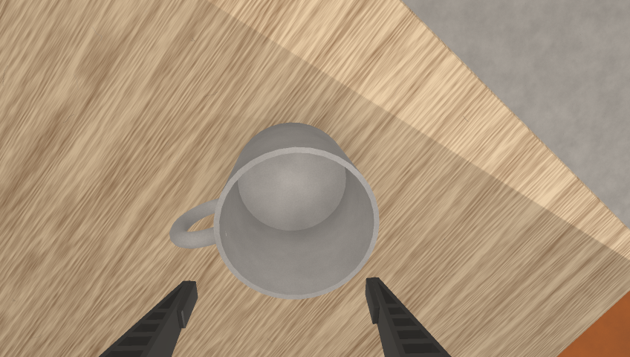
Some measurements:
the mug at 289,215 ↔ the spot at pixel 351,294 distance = 10 cm
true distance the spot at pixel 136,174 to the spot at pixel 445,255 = 27 cm
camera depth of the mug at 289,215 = 28 cm
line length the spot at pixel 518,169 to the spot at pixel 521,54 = 101 cm
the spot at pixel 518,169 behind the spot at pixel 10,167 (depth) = 4 cm
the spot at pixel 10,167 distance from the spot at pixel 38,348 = 16 cm
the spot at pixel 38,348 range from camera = 30 cm
